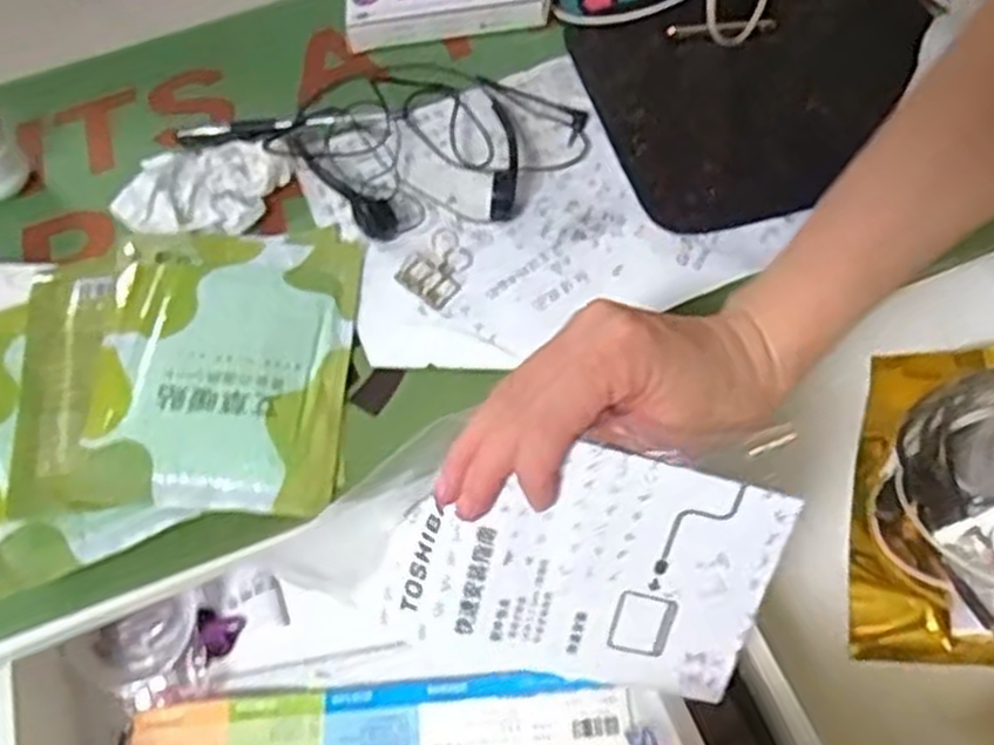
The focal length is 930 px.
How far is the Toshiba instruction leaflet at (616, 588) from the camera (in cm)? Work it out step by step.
Opposite edges: (390, 549), (769, 586)
Actual span ≈ 14.7 cm
Span in the image = √((769 − 390)² + (586 − 549)²) = 381 px
Depth = focal length × actual span ÷ span in the image = 930 × 14.7 ÷ 381 = 35.9 cm
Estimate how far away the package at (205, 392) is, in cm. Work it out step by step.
Opposite edges: (20, 379), (349, 379)
Actual span ≈ 16.7 cm
Span in the image = 349 − 20 = 329 px
Depth = focal length × actual span ÷ span in the image = 930 × 16.7 ÷ 329 = 47.2 cm
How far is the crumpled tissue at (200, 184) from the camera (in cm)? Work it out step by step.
Opposite edges: (121, 190), (286, 186)
Actual span ≈ 9.8 cm
Span in the image = √((286 − 121)² + (190 − 186)²) = 165 px
Depth = focal length × actual span ÷ span in the image = 930 × 9.8 ÷ 165 = 55.2 cm
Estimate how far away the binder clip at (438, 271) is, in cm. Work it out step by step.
Opposite edges: (458, 233), (410, 294)
Actual span ≈ 4.3 cm
Span in the image = √((458 − 410)² + (294 − 233)²) = 78 px
Depth = focal length × actual span ÷ span in the image = 930 × 4.3 ÷ 78 = 51.3 cm
